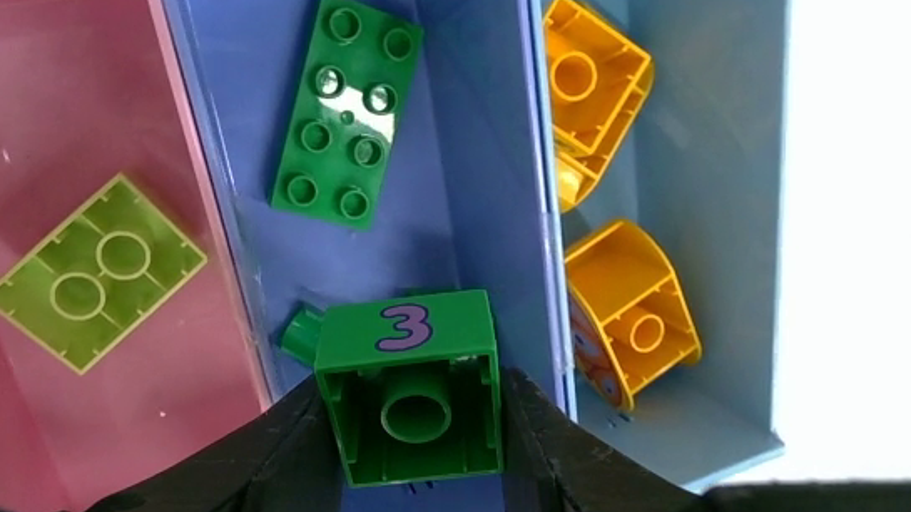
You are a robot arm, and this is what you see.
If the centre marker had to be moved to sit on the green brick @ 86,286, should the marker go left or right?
Left
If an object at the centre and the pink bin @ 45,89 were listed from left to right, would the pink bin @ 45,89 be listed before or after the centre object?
Before
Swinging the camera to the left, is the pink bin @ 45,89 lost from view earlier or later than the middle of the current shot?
Later
